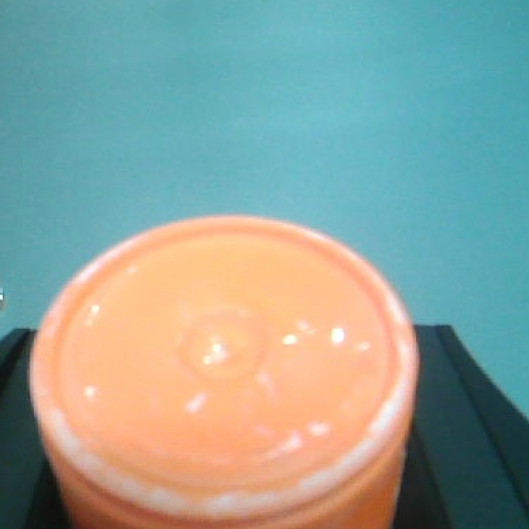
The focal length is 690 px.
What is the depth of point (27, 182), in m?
1.519
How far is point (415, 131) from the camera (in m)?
1.671
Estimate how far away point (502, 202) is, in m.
1.538
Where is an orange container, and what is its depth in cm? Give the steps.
Pixel: (222, 375)
Edge pixels: (30, 379), (416, 379)
Apparent span = 416 − 30 = 386 px
Physical span ≈ 5.2 cm
Distance from the camera = focal length × physical span ÷ apparent span = 690 × 5.2 ÷ 386 = 9.3 cm
